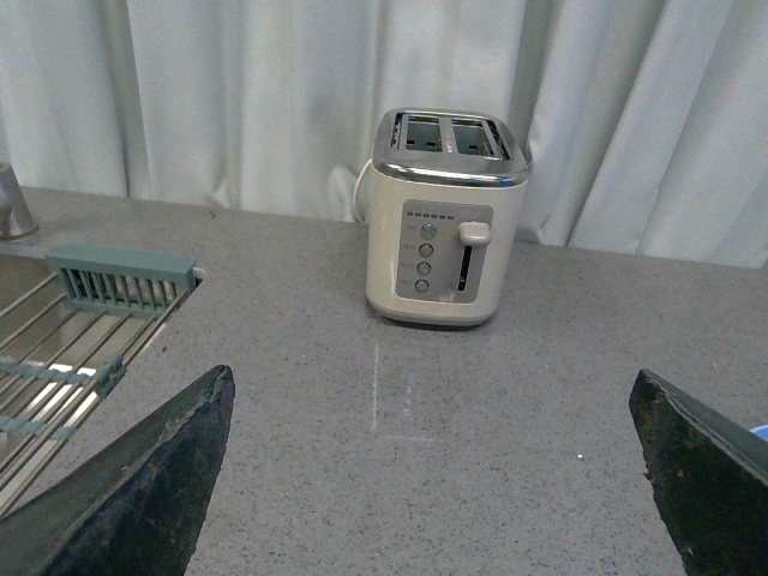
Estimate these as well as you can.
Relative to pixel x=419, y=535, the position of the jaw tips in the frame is higher.
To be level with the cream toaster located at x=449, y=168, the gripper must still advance 14.0 inches.
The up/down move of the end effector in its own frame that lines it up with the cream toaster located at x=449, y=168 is 1.9 inches down.
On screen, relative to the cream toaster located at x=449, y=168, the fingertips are lower.
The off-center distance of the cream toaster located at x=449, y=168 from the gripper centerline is 2.0 inches right.
